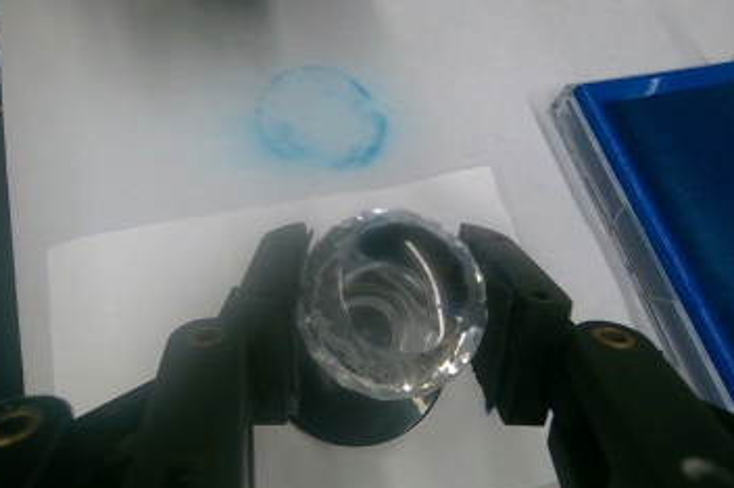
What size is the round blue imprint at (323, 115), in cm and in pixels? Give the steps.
Physical span ~ 4.8 cm
Edges: (258, 105), (386, 126)
Apparent span = sqrt((386 - 258)**2 + (126 - 105)**2) = 130 px
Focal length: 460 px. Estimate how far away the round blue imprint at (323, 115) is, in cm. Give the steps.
Depth = focal length * physical span / apparent span = 460 * 4.8 / 130 = 17.0 cm
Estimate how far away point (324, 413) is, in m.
0.103
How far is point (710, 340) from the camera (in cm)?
14.0
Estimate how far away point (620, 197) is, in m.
0.159
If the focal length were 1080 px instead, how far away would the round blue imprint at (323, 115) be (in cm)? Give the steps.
Depth = focal length * physical span / apparent span = 1080 * 4.8 / 130 = 39.9 cm
